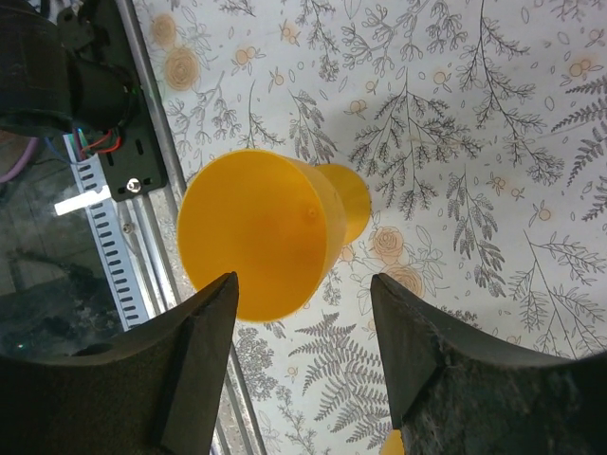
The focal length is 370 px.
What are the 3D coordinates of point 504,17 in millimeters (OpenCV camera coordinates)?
(146, -159, 272)

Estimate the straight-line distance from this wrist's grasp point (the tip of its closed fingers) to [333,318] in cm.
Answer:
21.3

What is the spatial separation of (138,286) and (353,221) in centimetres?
25.5

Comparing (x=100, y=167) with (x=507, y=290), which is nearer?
(x=507, y=290)

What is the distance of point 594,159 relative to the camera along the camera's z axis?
271 millimetres

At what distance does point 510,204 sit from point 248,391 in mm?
311

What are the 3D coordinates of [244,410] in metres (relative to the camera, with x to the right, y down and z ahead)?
(-0.067, 0.193, 0.397)

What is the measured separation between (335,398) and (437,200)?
0.214 meters

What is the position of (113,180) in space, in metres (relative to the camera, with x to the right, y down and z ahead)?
(-0.203, -0.054, 0.386)

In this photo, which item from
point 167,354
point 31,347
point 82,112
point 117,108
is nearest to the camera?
point 167,354

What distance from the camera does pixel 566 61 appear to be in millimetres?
266

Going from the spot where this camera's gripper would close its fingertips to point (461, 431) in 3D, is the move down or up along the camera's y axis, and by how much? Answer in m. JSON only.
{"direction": "down", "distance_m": 0.017}

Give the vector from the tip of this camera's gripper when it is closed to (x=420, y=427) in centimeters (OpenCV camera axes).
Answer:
(2.7, 2.7, -6.4)

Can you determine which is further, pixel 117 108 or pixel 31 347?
pixel 31 347

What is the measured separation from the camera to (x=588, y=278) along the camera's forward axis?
0.284m

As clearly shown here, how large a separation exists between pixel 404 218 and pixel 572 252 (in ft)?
0.425

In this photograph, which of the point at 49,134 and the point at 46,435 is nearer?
the point at 46,435

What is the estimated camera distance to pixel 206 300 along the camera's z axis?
108mm

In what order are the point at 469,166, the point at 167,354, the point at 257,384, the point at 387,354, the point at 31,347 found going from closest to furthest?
the point at 167,354, the point at 387,354, the point at 469,166, the point at 257,384, the point at 31,347

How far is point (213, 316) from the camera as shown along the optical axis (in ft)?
0.358

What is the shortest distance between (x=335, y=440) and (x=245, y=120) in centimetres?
32.6

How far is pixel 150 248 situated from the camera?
0.398 metres

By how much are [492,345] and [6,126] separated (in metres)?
0.326

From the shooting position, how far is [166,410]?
2.91 inches

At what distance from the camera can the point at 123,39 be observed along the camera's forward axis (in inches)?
14.15

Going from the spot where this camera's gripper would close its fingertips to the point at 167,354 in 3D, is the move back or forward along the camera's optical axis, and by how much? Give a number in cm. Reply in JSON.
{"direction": "back", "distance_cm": 7.4}

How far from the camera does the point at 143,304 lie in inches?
16.27
